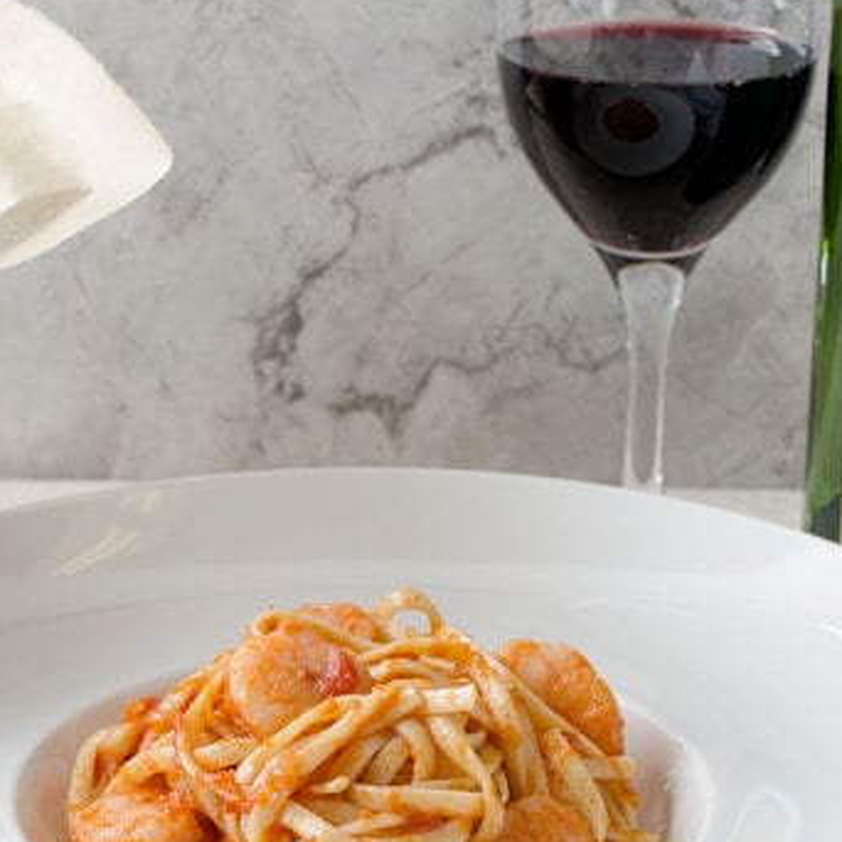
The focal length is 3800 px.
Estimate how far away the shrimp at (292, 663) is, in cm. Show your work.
Edges: (227, 700), (375, 621)
True size ≈ 4.0 cm
Apparent size = √((375 - 227)² + (700 - 621)²) = 168 px
Depth = focal length × true size / apparent size = 3800 × 4.0 / 168 = 90.5 cm
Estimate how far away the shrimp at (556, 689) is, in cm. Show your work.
Edges: (499, 649), (625, 751)
True size ≈ 3.9 cm
Apparent size = √((625 - 499)² + (751 - 649)²) = 162 px
Depth = focal length × true size / apparent size = 3800 × 3.9 / 162 = 91.5 cm
